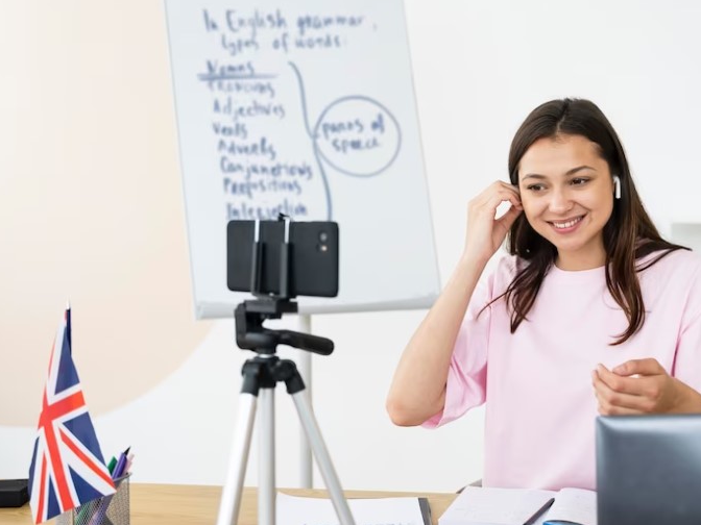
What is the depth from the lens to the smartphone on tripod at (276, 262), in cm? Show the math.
Opposite edges: (226, 256), (339, 256)
Physical size parallel to the image plane: about 11.9 cm
Apparent size = 339 - 226 = 113 px
Focal length: about 980 px
Depth = focal length * physical size / apparent size = 980 * 11.9 / 113 = 103.2 cm
